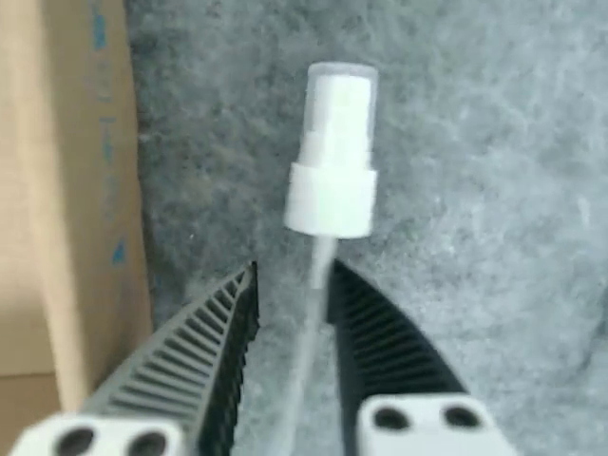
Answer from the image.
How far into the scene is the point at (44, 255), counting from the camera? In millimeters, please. Around 76 mm.
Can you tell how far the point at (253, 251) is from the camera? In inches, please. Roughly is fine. Around 6 in.
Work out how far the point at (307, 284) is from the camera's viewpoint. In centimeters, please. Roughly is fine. Around 15 cm.
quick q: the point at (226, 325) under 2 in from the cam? Nope.
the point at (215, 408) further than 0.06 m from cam Yep.
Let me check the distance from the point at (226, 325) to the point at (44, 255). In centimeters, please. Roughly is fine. Around 4 cm.
